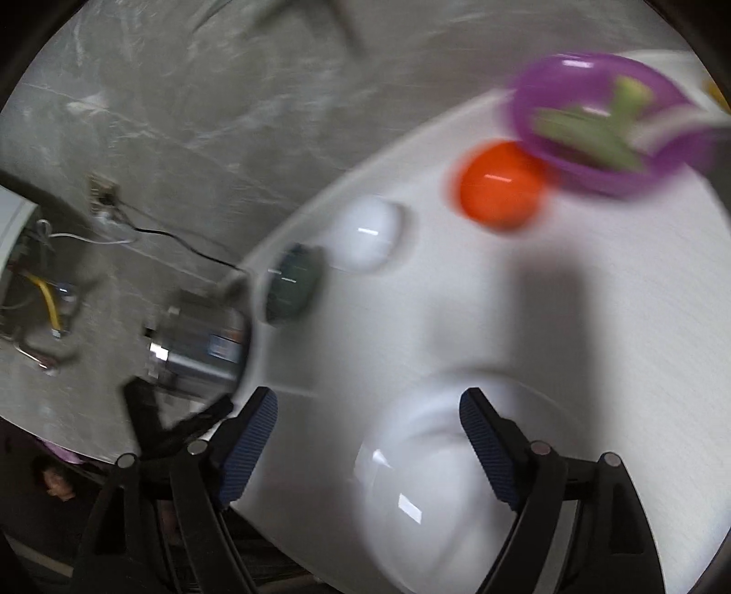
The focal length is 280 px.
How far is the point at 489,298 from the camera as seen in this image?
9.54 inches

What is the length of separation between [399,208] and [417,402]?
0.264 meters

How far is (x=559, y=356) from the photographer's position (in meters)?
0.179

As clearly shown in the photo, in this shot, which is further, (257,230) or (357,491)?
(257,230)

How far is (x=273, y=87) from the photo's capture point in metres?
0.247

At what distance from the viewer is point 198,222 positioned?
490mm

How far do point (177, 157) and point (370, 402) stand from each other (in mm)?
475

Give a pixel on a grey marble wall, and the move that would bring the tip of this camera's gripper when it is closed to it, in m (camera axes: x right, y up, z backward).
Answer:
[183, 114], offset (-0.264, 0.323, -0.128)

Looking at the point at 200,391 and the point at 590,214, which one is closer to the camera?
the point at 590,214

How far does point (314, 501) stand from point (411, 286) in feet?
0.958

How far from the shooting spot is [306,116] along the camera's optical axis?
0.293 metres

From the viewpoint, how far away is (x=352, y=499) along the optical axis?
0.258 meters

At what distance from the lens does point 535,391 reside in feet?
0.601

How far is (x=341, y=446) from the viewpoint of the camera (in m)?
0.300

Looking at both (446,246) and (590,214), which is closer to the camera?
(590,214)

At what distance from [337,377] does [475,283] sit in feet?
0.659

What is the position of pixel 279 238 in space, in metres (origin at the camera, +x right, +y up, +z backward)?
(-0.176, 0.154, -0.529)

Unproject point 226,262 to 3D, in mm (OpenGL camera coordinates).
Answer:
(-351, 133, -628)
